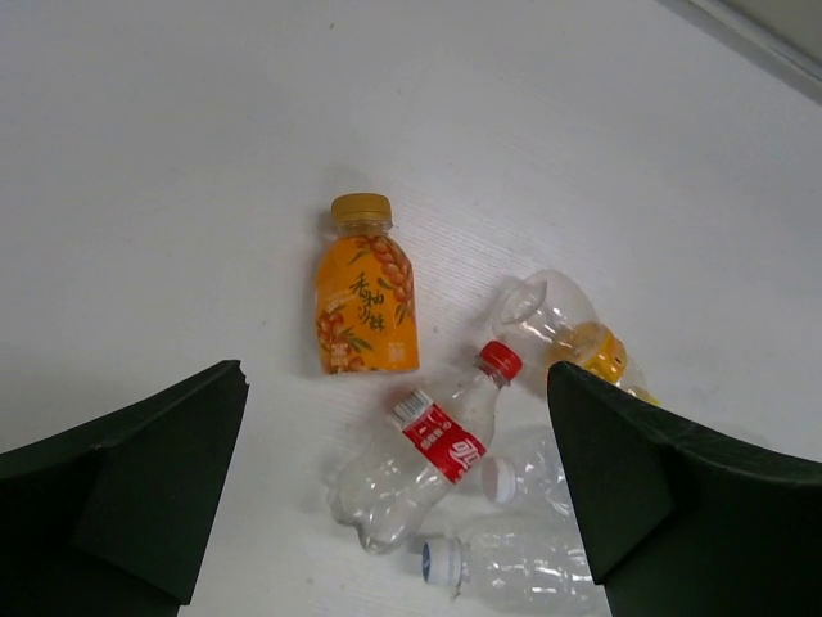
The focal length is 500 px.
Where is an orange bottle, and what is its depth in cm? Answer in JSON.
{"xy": [366, 302], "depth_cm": 30.3}
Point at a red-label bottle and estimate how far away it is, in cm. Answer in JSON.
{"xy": [430, 450], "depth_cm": 31.4}
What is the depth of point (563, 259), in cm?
39.9
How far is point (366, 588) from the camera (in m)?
0.358
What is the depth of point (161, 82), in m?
0.328
